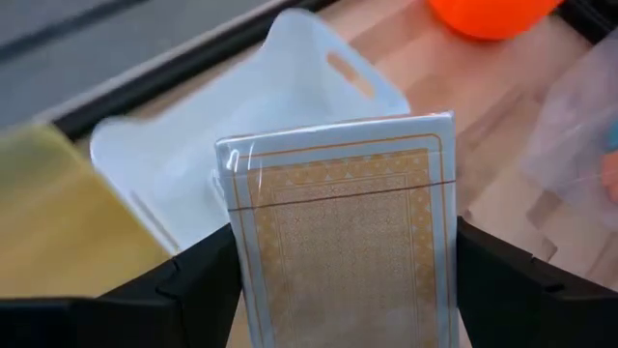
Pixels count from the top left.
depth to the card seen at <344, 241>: 89 mm
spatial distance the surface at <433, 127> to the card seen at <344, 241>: 40 mm
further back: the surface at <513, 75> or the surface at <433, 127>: the surface at <513, 75>
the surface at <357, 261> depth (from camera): 89 mm
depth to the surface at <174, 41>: 324 mm
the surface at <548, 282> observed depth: 62 mm
